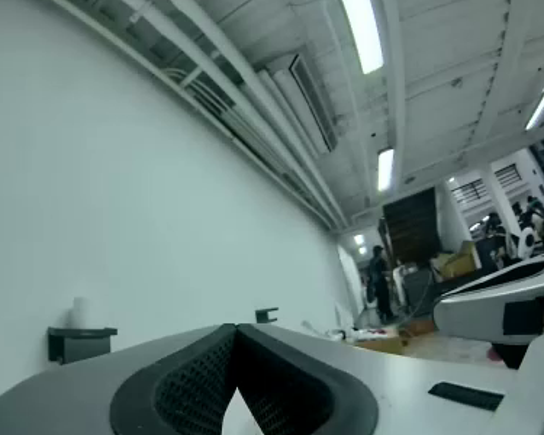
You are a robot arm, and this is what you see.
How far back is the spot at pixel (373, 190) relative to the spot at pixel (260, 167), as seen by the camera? The range offset of the spot at pixel (373, 190) beyond the spot at pixel (260, 167) is 168 centimetres.
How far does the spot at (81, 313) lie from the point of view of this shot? The estimated depth of the spot at (81, 313) from the camera is 45 centimetres.
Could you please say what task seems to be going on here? No clear task can be made out, as the gripper doesn't appear to be holding or reaching for anything in particular.
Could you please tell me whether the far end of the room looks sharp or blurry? The far end of the room looks rather blurry, with little fine detail.
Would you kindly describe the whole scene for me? This is a tilted view of an indoor space with a plain pale wall on the left and a ceiling with pipes and bright strip lights. Dark gripper fingers with a textured inner surface are at the bottom, near a pale surface. Farther back, a person in dark clothing stands among blurry boxes and equipment.
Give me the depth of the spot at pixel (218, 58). As far as I can tell, the spot at pixel (218, 58) is 132 centimetres from the camera.
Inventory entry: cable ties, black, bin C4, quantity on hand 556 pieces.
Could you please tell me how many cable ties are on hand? 556 pieces
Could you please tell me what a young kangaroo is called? A joey
